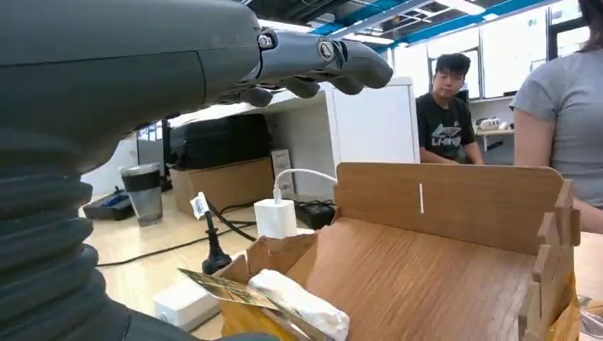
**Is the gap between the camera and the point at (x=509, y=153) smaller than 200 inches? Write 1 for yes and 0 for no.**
1

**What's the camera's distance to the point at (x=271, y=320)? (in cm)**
18.8 centimetres

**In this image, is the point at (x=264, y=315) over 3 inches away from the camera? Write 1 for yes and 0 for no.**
1

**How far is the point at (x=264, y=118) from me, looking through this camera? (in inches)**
34.7 inches

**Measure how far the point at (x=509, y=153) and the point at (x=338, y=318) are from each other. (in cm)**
248.2 centimetres

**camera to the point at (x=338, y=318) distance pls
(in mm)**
203 millimetres

